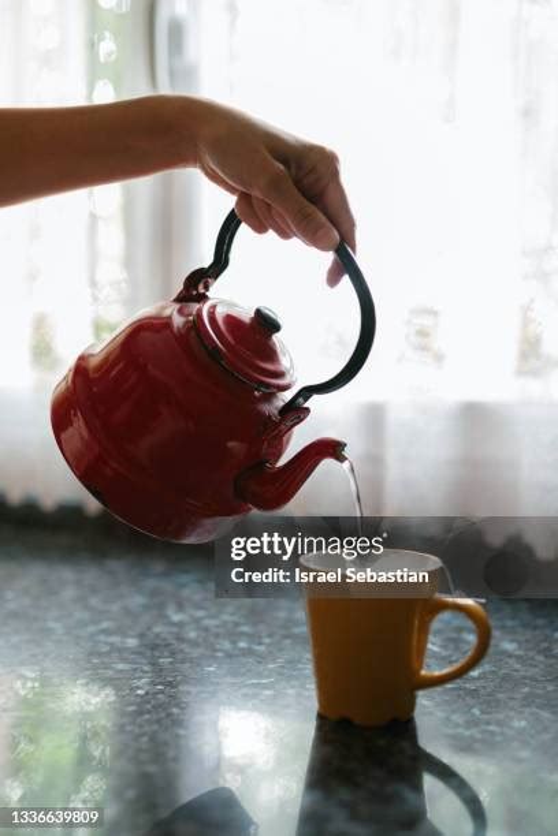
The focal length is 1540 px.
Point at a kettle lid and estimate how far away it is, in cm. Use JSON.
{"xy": [246, 343], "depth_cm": 100.7}
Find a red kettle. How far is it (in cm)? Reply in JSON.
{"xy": [196, 410], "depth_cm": 97.7}
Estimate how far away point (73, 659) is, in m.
1.19
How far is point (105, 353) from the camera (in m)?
1.01
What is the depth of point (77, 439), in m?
1.00
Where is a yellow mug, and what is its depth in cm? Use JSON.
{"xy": [379, 634], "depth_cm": 103.4}
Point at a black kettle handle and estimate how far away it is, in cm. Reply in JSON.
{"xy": [354, 277], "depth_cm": 98.2}
